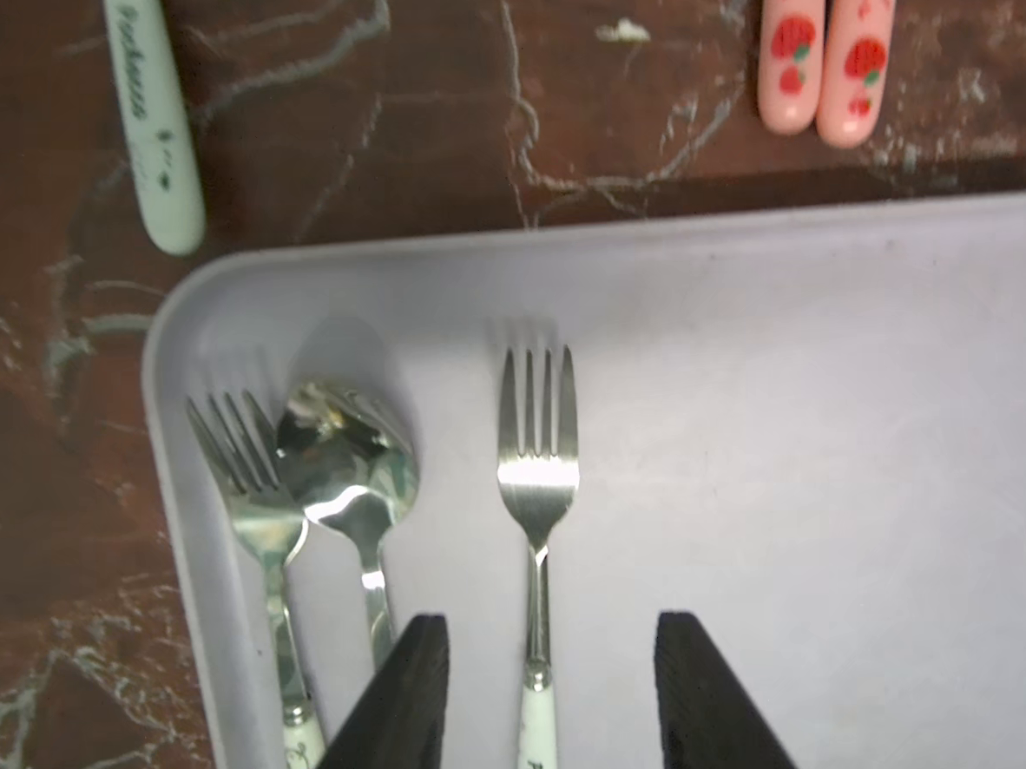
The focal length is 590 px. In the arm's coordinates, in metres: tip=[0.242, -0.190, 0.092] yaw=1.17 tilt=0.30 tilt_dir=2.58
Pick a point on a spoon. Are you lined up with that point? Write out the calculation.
Spoon: pixel (345, 466)
Going straight down, the gripper lands at: (537, 442)
Offset right in the picture ≈ -0.052 m
Offset up in the picture ≈ 0.000 m
Picture right, in the arm's axes = (cos(yaw), sin(yaw)) = (cos(1.17), sin(1.17)) = (0.390, 0.921)
Picture up, in the arm's axes = (-sin(yaw), cos(yaw)) = (-0.921, 0.390)
Move = offset right × picture right + offset up × picture up = -0.052 × (0.390, 0.921) + 0.000 × (-0.921, 0.390) = (-0.020, -0.048) m
New position = tip + move = (0.242, -0.190) + (-0.020, -0.048) = (0.222, -0.238) m
Length of the move = √((-0.020)² + (-0.048)²) = 0.052 m
Lined up (within 0.02 m)? 0.052 ≥ 0.02, so no
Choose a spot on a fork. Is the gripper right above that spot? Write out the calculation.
Fork: pixel (536, 463)
Going straight down, the gripper lands at: (537, 442)
Offset right in the picture ≈ -0.001 m
Offset up in the picture ≈ -0.006 m
Picture right, in the arm's axes = (cos(yaw), sin(yaw)) = (cos(1.17), sin(1.17)) = (0.390, 0.921)
Picture up, in the arm's axes = (-sin(yaw), cos(yaw)) = (-0.921, 0.390)
Move = offset right × picture right + offset up × picture up = -0.001 × (0.390, 0.921) + (-0.006) × (-0.921, 0.390) = (0.005, -0.003) m
New position = tip + move = (0.242, -0.190) + (0.005, -0.003) = (0.247, -0.193) m
Length of the move = √(0.005² + (-0.003)²) = 0.006 m
Lined up (within 0.02 m)? 0.006 < 0.02, so yes
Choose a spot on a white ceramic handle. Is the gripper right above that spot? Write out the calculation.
White ceramic handle: pixel (142, 61)
Going straight down, the gripper lands at: (537, 442)
Offset right in the picture ≈ -0.097 m
Offset up in the picture ≈ 0.097 m
Picture right, in the arm's axes = (cos(yaw), sin(yaw)) = (cos(1.17), sin(1.17)) = (0.390, 0.921)
Picture up, in the arm's axes = (-sin(yaw), cos(yaw)) = (-0.921, 0.390)
Move = offset right × picture right + offset up × picture up = -0.097 × (0.390, 0.921) + 0.097 × (-0.921, 0.390) = (-0.127, -0.052) m
New position = tip + move = (0.242, -0.190) + (-0.127, -0.052) = (0.115, -0.242) m
Length of the move = √((-0.127)² + (-0.052)²) = 0.137 m
Lined up (within 0.02 m)? 0.137 ≥ 0.02, so no
